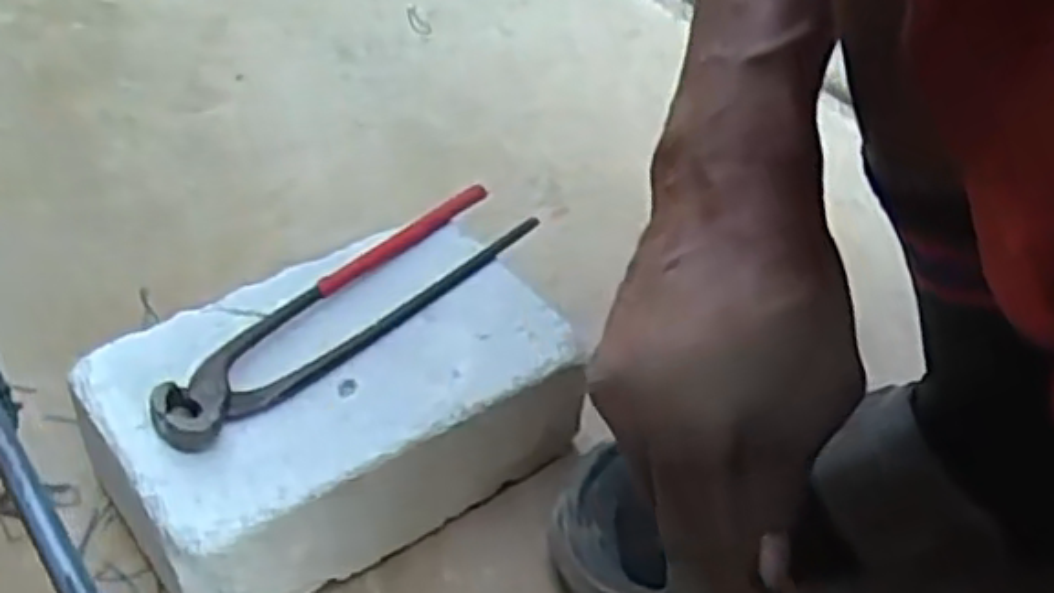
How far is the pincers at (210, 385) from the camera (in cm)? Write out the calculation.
Edge pixels: (177, 450), (529, 218)
True span ≈ 19.2 cm
Apparent span = √((529 − 177)² + (450 − 218)²) = 422 px
Focal length ≈ 1050 px
Distance from the camera = focal length × true span / apparent span = 1050 × 19.2 / 422 = 47.8 cm
